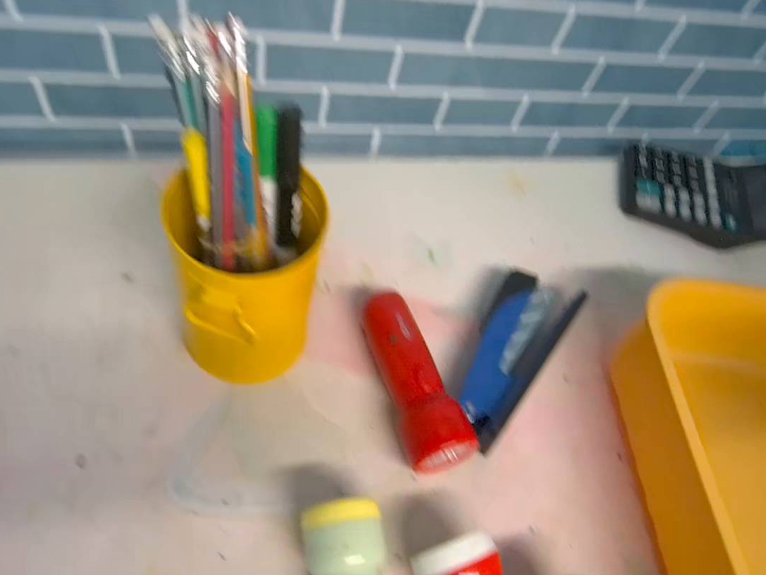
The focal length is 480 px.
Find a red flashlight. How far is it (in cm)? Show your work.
Location: (438, 434)
Opposite edges: (371, 299), (451, 465)
Size in pixels = sqrt((451 - 371)^2 + (465 - 299)^2) = 184 px
True size ≈ 12.0 cm
Distance = focal length * true size / size in pixels = 480 * 12.0 / 184 = 31.3 cm
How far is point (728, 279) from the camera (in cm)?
47.4
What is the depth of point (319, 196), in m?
0.289
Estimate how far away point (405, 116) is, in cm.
48.5
